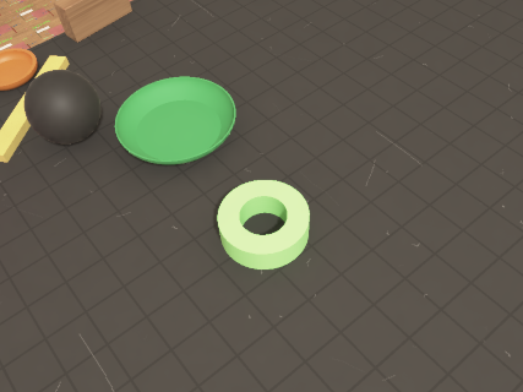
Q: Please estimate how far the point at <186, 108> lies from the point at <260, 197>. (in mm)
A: Roughly 127 mm.
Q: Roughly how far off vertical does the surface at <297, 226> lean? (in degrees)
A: Roughly 90°.
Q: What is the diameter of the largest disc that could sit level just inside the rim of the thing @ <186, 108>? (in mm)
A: Roughly 93 mm.
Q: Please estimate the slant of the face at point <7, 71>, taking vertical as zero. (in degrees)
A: Roughly 90°.
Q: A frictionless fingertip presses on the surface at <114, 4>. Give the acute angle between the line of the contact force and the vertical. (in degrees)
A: Roughly 90°.
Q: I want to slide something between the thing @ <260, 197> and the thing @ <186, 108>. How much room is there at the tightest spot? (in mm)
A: Roughly 44 mm.
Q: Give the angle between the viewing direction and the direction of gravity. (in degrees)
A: Roughly 39°.
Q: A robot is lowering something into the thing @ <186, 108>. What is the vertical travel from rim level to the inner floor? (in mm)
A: Roughly 14 mm.
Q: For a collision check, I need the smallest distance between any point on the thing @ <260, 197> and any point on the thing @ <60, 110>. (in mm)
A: Roughly 128 mm.
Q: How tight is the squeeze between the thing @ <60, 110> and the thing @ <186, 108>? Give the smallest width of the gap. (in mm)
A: Roughly 12 mm.
